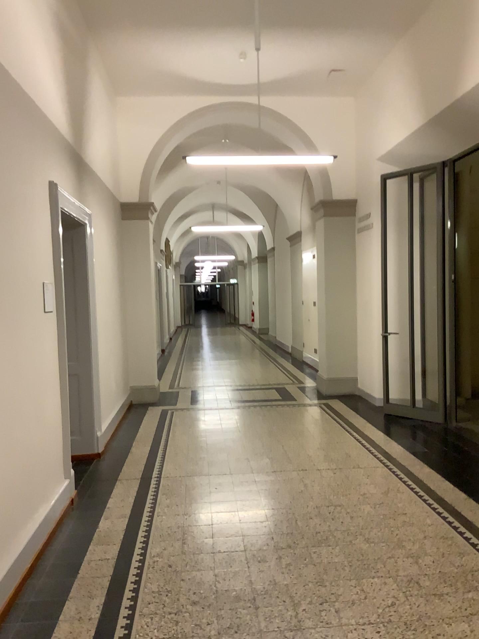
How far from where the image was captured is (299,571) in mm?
3041

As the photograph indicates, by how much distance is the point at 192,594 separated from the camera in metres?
2.84

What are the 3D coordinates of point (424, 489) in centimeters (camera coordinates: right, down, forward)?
(147, 140, 418)

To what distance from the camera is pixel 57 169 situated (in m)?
4.12

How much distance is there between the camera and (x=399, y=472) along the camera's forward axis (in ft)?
14.9

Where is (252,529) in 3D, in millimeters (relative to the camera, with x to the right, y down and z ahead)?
(92, 1467, 3574)

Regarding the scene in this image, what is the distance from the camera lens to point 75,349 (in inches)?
183

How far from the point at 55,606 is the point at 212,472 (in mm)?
2076

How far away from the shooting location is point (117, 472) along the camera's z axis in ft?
15.6

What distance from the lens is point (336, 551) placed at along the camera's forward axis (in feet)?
10.7

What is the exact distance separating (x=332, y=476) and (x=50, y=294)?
8.95ft

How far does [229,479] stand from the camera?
14.8 ft

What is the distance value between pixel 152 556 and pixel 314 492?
1481 mm

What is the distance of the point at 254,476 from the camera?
14.9 feet

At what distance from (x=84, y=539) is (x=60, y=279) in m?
1.81

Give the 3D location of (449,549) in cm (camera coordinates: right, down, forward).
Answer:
(130, 146, 325)
